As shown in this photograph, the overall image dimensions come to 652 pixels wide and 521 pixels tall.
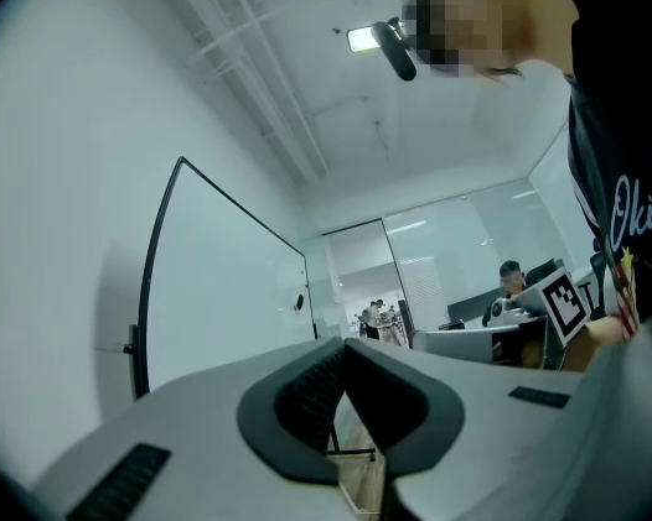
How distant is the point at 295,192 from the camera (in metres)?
2.587

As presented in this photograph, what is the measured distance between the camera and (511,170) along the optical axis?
1.717 meters

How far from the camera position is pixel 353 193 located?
236.9 centimetres

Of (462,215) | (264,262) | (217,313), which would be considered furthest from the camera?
(462,215)

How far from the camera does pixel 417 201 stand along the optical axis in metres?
2.076

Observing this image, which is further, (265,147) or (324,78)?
(265,147)

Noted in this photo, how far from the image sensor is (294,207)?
95.16 inches

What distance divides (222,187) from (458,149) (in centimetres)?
297.0

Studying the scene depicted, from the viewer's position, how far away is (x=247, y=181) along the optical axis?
58.31 inches

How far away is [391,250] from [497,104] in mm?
2914

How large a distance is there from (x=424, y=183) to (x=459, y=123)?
126.9 cm

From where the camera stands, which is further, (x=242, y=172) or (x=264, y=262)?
(x=242, y=172)

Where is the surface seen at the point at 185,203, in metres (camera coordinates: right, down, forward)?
(-0.433, -0.165, 0.492)

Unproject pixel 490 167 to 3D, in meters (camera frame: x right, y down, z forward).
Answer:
(2.250, -1.259, 1.832)

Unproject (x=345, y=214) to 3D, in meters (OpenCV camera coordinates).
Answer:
(0.242, -0.588, 2.334)

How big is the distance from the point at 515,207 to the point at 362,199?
2.029m

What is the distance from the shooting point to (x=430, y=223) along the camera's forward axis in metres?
1.964

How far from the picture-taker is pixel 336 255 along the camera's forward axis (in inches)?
101.76

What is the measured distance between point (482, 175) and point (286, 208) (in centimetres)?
262.9

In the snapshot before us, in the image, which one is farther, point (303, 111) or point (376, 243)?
point (376, 243)

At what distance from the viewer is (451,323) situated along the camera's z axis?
4.908 feet

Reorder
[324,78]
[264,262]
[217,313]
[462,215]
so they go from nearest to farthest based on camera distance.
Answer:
[217,313] → [264,262] → [324,78] → [462,215]

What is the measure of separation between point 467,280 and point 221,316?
2.172m
